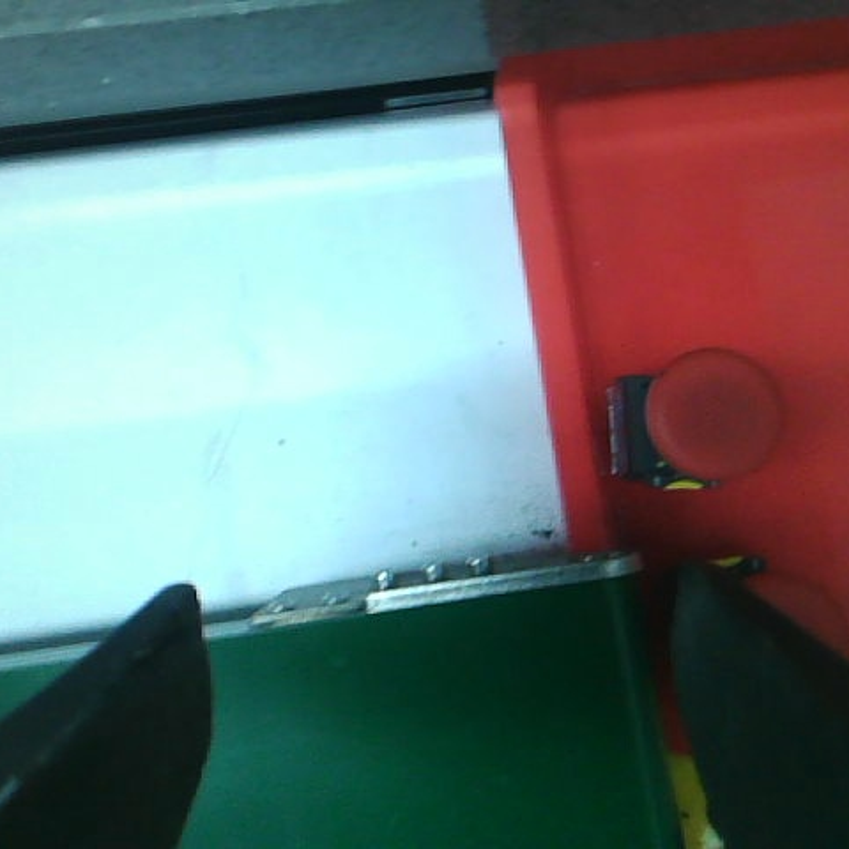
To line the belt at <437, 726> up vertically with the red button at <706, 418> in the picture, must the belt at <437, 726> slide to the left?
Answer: no
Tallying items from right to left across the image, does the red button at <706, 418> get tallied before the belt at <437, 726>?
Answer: yes
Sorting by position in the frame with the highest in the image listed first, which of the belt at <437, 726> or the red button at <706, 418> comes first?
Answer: the red button
